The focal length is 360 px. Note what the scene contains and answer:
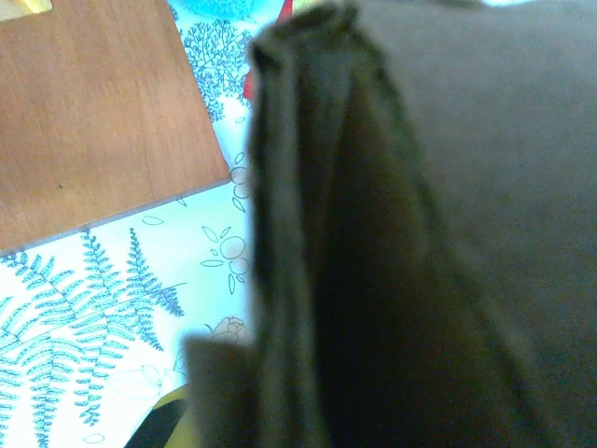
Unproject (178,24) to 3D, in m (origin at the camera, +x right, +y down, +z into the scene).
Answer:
(-0.062, -0.101, 0.183)

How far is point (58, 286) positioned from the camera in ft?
0.557

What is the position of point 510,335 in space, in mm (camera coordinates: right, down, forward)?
(112, 59, 193)

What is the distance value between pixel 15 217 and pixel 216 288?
91 mm

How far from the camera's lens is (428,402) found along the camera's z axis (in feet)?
0.200

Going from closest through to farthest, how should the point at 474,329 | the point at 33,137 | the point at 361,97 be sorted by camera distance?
1. the point at 33,137
2. the point at 474,329
3. the point at 361,97

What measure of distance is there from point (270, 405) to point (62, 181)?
14.3 cm

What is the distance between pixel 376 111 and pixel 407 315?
0.382 ft

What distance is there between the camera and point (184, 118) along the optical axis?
6.50 inches

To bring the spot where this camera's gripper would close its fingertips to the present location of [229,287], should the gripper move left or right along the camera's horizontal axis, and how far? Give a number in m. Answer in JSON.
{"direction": "left", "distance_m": 0.038}

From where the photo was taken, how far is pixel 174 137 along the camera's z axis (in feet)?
0.538

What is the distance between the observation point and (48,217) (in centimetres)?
15.4

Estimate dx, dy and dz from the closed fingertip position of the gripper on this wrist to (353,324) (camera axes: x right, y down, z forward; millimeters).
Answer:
(24, 16, 88)

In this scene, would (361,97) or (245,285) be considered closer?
(245,285)

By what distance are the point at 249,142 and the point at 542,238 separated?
6.71 inches

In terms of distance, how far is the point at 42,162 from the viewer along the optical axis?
6.05 inches

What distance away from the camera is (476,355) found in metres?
0.190

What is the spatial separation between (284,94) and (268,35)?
3.1 cm

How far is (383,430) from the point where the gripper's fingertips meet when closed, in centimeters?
3.7

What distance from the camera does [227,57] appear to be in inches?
7.37

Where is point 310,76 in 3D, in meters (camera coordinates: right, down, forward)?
(0.005, -0.084, 0.205)

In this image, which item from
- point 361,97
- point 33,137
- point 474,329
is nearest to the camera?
point 33,137

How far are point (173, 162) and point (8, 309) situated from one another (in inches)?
4.01

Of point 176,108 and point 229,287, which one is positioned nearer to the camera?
point 176,108

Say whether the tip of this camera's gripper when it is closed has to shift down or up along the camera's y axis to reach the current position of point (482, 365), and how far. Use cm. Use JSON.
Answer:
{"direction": "down", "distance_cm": 4.0}

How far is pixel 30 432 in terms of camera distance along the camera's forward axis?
0.166 meters

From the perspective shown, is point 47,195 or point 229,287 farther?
point 229,287
